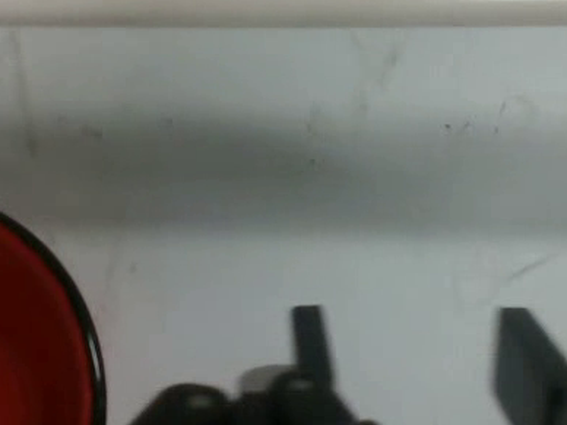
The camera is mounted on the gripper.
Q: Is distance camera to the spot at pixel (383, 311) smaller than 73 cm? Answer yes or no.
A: yes
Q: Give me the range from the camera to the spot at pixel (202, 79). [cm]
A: 35.1 cm
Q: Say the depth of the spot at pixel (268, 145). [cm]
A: 34.7 cm
